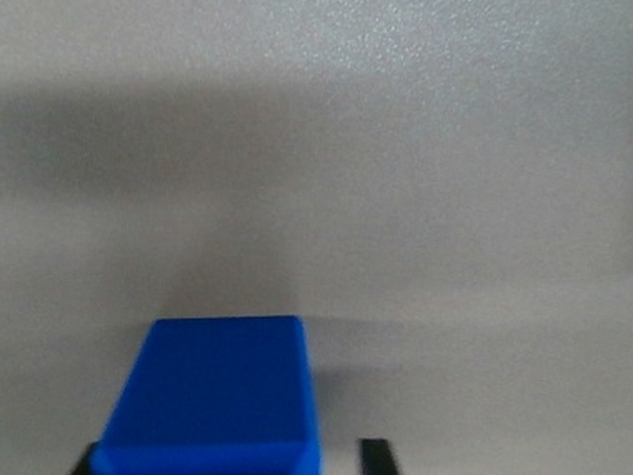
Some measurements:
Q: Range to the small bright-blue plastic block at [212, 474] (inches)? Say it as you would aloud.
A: five inches
